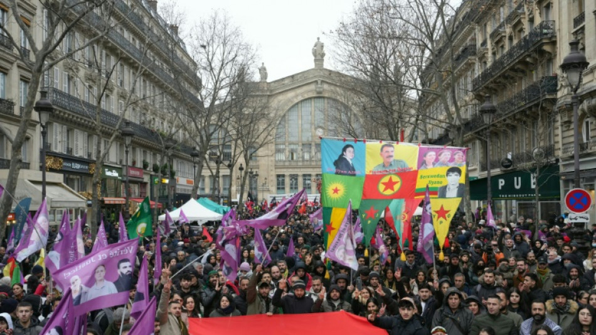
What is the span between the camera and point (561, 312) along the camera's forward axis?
7672mm

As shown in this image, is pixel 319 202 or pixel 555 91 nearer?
pixel 555 91

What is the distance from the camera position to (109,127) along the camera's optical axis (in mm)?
36125

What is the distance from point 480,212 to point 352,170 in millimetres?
21217

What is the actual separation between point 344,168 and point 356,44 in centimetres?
1772

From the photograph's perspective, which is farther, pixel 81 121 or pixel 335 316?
pixel 81 121

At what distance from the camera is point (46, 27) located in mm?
29344

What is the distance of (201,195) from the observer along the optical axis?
7688 cm

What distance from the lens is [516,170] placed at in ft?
102

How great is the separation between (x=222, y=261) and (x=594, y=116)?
1667 cm

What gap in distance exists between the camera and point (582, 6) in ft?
81.8

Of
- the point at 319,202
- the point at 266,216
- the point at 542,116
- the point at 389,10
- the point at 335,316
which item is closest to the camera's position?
the point at 335,316

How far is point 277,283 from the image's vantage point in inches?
371

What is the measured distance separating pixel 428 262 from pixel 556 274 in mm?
2736

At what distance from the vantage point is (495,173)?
3756 centimetres

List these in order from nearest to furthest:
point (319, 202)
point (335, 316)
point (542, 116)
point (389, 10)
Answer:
point (335, 316) → point (389, 10) → point (542, 116) → point (319, 202)

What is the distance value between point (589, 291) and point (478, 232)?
1057 cm

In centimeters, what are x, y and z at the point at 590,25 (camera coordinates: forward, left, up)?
(2328, -1031, 500)

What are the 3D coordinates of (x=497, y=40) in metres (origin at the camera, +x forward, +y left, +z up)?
(36.03, -10.90, 6.91)

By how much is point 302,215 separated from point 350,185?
25.6 meters

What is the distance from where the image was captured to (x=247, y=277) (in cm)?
1007

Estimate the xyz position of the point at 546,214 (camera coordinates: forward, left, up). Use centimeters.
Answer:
(3027, -1139, -213)
